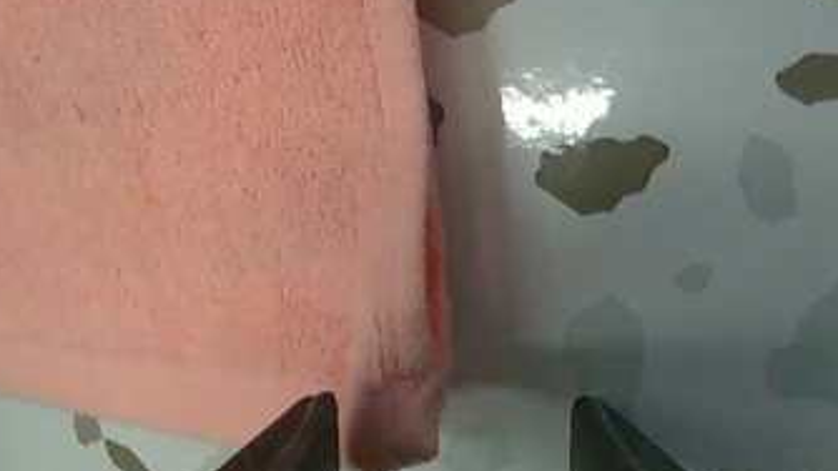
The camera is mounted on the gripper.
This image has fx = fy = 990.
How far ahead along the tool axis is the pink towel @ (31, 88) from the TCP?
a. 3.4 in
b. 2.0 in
b
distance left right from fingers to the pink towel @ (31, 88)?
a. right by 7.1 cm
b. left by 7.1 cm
b
